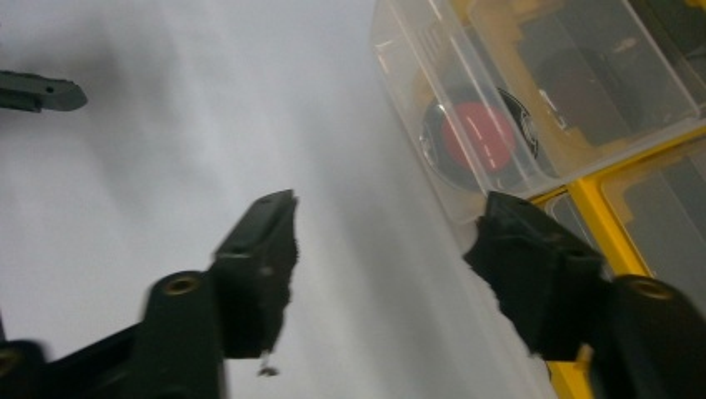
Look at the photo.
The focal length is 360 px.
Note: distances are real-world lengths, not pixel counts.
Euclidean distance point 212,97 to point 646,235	317 millimetres
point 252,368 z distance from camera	261 millimetres
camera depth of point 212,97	313 millimetres
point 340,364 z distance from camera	268 millimetres
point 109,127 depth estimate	295 millimetres
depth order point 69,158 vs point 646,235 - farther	Point 69,158
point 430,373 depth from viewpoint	273 millimetres
